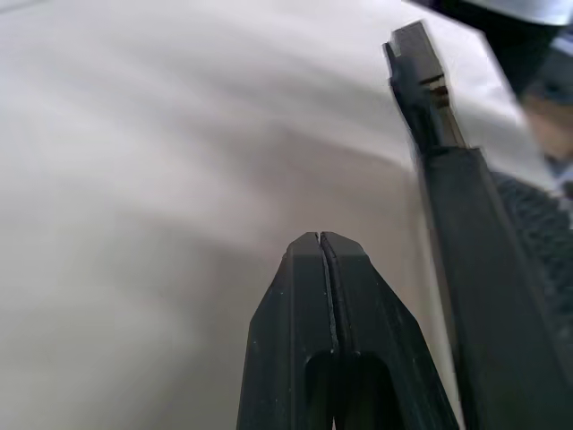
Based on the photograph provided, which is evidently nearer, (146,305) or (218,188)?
(146,305)

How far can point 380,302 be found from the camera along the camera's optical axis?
66 millimetres

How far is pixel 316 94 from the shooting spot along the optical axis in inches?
9.57

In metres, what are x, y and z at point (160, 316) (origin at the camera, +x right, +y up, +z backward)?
(-0.040, -0.032, -0.110)

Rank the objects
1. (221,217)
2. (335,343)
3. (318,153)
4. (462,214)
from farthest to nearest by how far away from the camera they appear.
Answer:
(318,153) > (221,217) > (462,214) > (335,343)

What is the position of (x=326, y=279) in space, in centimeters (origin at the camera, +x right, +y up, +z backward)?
(0.8, -1.2, -6.9)

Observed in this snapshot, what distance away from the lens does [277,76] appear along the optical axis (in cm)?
24.4

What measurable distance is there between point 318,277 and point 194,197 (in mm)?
92

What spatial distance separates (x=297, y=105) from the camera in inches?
8.81

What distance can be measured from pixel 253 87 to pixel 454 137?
145mm

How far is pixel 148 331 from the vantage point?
107mm

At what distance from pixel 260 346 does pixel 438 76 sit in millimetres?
111

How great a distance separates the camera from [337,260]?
0.240 feet

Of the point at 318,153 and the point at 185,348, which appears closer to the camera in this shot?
the point at 185,348

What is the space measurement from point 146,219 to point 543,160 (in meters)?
0.33

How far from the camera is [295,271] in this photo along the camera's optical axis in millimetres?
70

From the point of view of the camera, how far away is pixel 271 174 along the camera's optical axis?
0.559ft

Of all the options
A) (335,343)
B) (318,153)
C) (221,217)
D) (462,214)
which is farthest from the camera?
(318,153)

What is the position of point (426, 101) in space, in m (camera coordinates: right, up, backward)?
(0.047, 0.039, -0.119)

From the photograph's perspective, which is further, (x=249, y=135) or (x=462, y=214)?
(x=249, y=135)

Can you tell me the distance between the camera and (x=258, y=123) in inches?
7.75

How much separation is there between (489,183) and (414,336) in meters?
0.06
